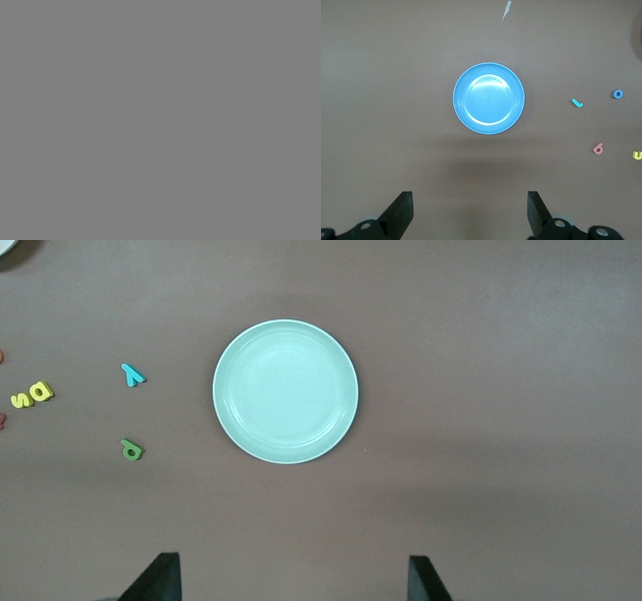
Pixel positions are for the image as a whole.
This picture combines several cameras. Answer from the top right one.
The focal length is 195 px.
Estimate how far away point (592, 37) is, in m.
0.53
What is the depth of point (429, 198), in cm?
60.5
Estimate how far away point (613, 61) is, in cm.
53.5
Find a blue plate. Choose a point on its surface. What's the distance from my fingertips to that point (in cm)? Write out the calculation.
Where the fingertips would meet: at (470, 195), depth ≈ 16.4 cm
Blue plate: at (488, 98), depth ≈ 55.3 cm
Forward = object depth - fingertip depth = 55.3 - 16.4 = 38.9 cm
Right of the fingertips ≈ 2.7 cm
Down from the fingertips ≈ -13.0 cm
Distance = sqrt(forward^2 + right^2 + down^2) = sqrt(38.9^2 + 2.7^2 + (-13.0)^2) = 41.1 cm
